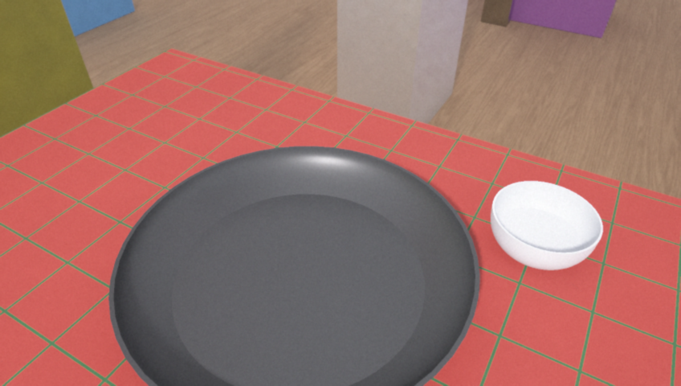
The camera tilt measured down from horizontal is 41 deg.
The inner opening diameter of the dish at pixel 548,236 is 6.6 cm.
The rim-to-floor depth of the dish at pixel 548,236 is 2.0 cm.
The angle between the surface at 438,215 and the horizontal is 50 deg.
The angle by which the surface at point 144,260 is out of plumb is 49 deg.
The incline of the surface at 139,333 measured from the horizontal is 42 deg.
